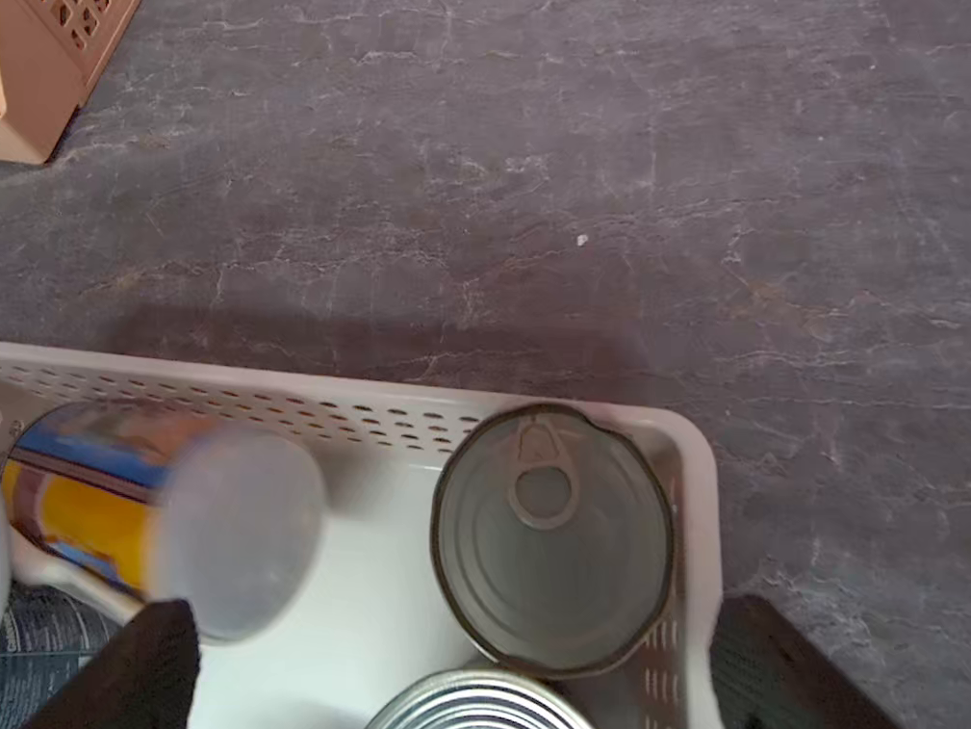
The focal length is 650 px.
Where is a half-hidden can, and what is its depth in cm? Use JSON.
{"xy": [548, 511], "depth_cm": 20.1}
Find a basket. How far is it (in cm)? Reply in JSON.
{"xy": [292, 688], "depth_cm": 28.3}
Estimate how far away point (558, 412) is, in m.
0.214
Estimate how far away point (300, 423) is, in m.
0.297
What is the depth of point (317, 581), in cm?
30.1
